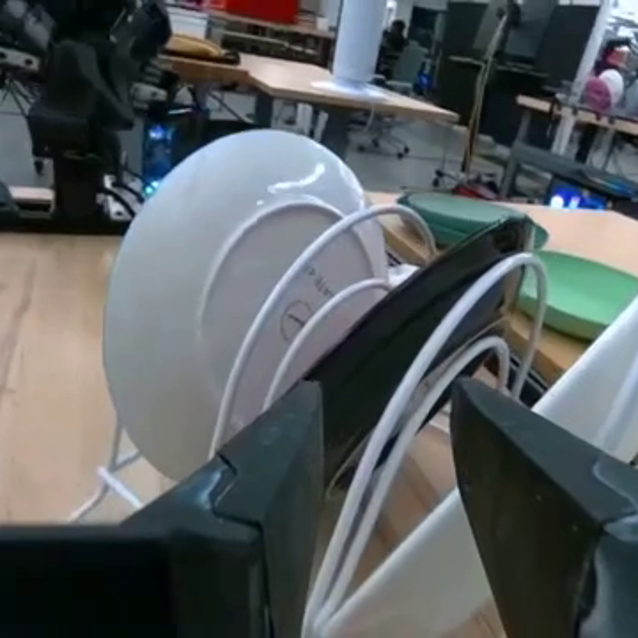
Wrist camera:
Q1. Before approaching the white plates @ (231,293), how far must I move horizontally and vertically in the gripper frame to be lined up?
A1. left by 5.1 cm; down by 2.3 cm

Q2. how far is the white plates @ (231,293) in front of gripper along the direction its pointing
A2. 14.5 cm

